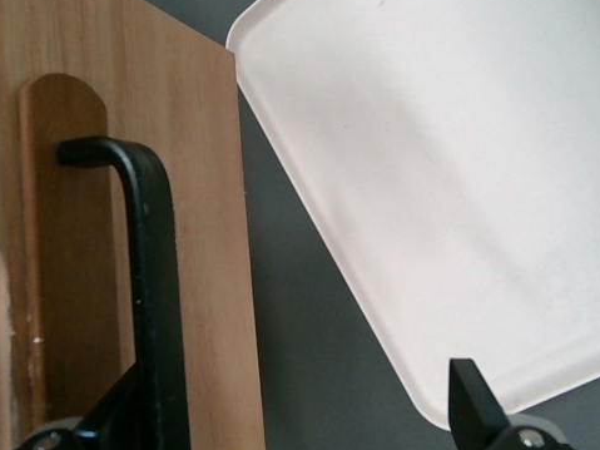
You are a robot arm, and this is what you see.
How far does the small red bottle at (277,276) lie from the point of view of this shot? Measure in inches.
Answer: This image doesn't seem to have a small red bottle in it.
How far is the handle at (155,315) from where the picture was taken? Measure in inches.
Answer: 5.1in
